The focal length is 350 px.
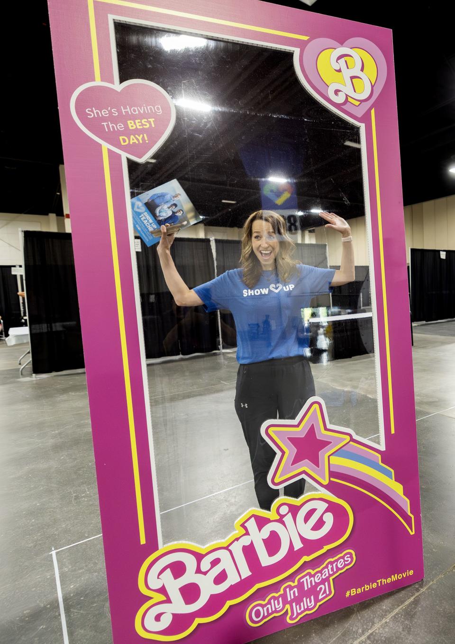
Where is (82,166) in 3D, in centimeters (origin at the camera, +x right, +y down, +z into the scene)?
(-34, -36, 82)

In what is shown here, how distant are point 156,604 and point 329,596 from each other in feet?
1.91

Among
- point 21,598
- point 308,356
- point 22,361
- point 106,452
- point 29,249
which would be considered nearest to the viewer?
point 106,452

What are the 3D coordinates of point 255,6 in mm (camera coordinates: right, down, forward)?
(74, -842, 929)

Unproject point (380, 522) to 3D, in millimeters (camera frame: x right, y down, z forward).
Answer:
(516, 678, 1175)

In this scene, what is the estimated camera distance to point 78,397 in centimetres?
422

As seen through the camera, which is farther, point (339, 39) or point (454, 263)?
point (454, 263)

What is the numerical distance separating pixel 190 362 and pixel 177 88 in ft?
2.93

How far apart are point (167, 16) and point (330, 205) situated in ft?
2.10

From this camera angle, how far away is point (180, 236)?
899 millimetres

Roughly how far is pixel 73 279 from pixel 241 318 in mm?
5364

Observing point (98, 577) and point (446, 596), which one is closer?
point (446, 596)

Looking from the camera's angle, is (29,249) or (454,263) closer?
(29,249)

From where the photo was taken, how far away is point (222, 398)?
1248 mm

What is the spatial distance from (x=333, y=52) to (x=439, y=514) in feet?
6.53

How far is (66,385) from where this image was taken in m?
4.85

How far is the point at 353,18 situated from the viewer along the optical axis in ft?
11.7

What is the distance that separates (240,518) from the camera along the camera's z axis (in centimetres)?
102

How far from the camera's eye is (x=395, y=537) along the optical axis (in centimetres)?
120

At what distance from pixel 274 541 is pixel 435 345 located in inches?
259

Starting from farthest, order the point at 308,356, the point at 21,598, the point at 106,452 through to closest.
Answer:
1. the point at 21,598
2. the point at 308,356
3. the point at 106,452

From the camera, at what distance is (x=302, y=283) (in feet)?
3.37

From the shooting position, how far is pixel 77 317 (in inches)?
229
